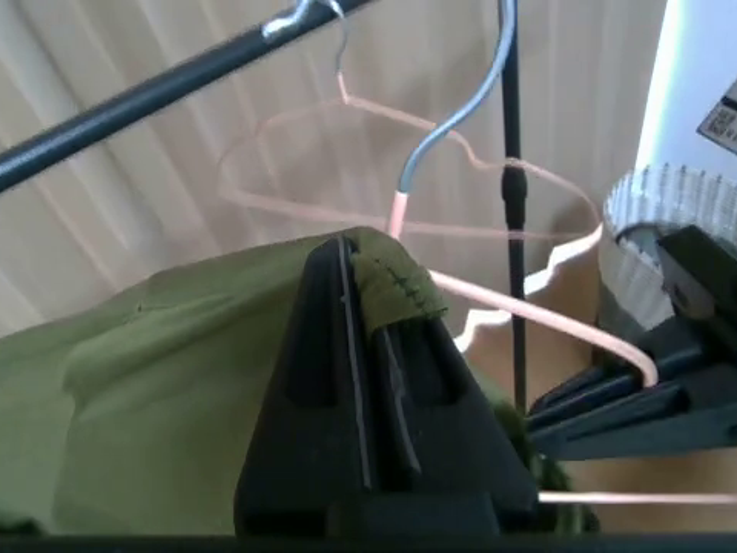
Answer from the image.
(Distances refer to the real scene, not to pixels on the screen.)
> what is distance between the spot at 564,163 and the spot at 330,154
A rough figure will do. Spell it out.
sixty-three centimetres
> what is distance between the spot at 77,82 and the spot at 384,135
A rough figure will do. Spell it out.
fifty centimetres
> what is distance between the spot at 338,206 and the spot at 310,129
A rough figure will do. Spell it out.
sixteen centimetres
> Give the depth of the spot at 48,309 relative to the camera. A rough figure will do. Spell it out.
seventy-one centimetres
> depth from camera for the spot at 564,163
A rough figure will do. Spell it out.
one hundred twenty-one centimetres
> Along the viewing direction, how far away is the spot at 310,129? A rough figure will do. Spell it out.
eighty-one centimetres
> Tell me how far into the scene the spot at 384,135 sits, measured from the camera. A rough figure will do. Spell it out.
ninety centimetres
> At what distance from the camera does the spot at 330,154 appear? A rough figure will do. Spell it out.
eighty-six centimetres
